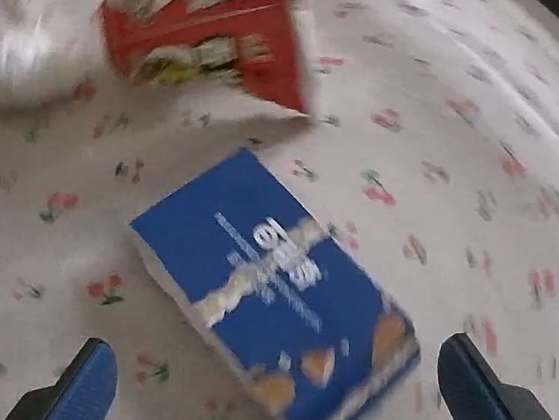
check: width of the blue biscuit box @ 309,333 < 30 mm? Nope
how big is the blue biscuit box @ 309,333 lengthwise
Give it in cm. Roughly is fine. It comes to about 10 cm.
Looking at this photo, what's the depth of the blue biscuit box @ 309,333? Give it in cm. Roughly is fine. 15 cm or so.
